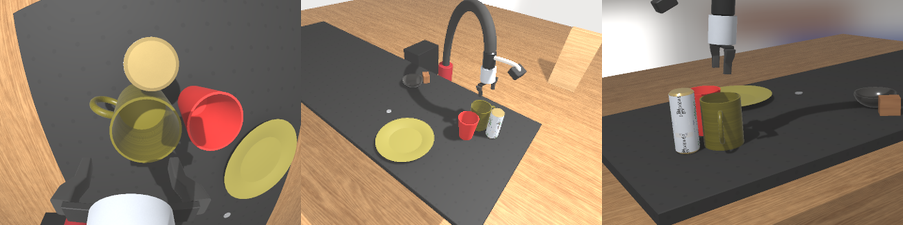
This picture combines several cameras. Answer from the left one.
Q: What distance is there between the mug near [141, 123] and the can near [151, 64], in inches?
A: About 6.8 in, straight-line.
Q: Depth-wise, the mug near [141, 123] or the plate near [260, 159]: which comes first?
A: The mug sits closer.
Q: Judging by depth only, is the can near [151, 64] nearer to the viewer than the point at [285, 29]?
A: yep
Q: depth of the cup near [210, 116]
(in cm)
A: It's 29.8 cm away.
